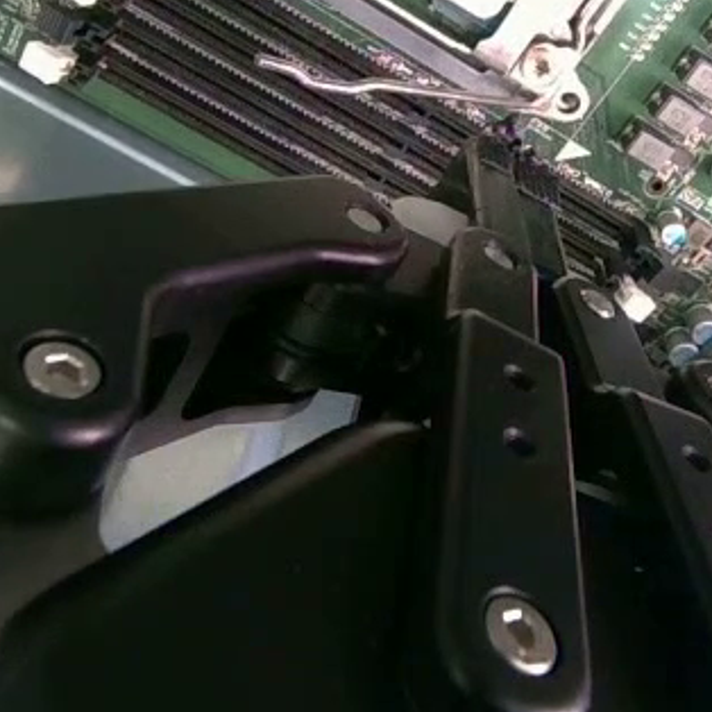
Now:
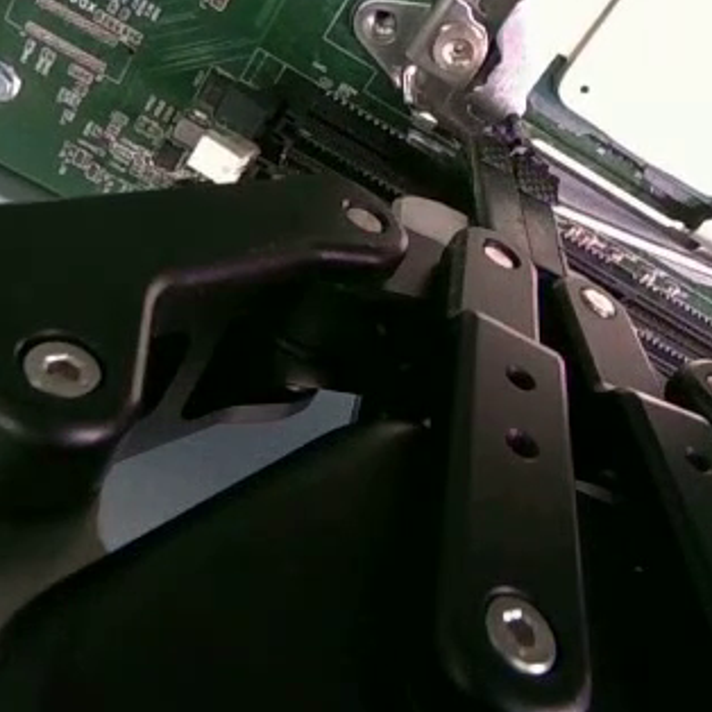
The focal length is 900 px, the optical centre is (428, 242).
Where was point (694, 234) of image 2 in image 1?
[476, 54]
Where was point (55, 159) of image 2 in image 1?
out of view
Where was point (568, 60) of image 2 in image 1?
out of view
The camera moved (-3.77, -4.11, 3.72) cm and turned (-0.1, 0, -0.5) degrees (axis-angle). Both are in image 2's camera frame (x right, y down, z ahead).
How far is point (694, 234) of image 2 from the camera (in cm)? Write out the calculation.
In image 1: (476, 54)
Lens distortion: small
Corrected for the turn = (476, 54) rotated by (0.1, 0, 0.5) degrees = (478, 53)
Shift in x = 478 - 694 = -216 px
Pixels from centre = 478 - 428 = 50 px
Depth = (focal length · move right - pixels from centre · move ahead) / shift = (900 · (-3.77) - 50 · 3.72) / (-216) = (-3393 - 186) / (-216) = -3579 / (-216) = 16.6 cm
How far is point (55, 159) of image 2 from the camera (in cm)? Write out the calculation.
In image 1: out of view, so can't triangulate
Depth ≈ 16.8 cm
